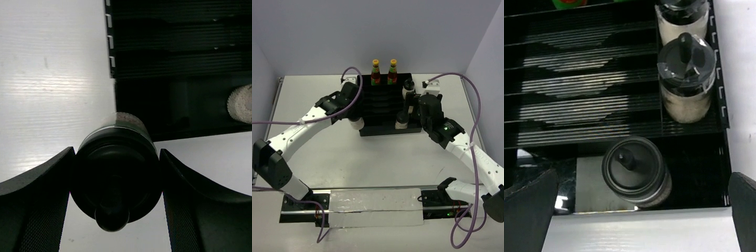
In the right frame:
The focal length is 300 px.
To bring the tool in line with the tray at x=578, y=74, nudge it left.
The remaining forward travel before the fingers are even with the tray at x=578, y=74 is 0.28 meters.
